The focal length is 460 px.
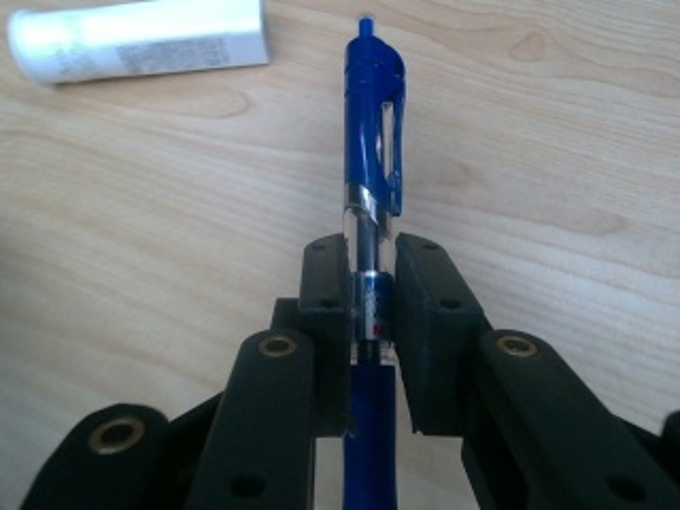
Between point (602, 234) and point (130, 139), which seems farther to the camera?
point (130, 139)

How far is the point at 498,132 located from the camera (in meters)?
0.162

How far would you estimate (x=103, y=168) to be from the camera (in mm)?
166

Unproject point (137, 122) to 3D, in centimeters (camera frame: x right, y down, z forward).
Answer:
(-7.7, -5.0, 17.2)

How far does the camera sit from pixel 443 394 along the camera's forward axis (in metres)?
0.078

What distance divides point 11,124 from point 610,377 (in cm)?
22.7

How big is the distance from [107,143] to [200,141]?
0.119ft

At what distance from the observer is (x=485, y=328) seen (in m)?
0.077

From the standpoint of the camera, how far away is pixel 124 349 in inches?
5.68

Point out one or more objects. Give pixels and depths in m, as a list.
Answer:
- white tube (139, 39): 0.161 m
- blue click pen (370, 137): 0.114 m

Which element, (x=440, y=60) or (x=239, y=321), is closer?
(x=239, y=321)

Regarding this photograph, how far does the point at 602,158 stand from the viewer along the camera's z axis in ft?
0.514

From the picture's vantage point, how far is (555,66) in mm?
169

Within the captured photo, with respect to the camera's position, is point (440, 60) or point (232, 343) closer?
point (232, 343)

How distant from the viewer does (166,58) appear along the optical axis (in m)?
0.168

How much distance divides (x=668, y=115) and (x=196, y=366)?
17.8 cm

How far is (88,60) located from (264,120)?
0.068m

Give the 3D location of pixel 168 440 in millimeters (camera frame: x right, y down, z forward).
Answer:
(-22, 24, 59)
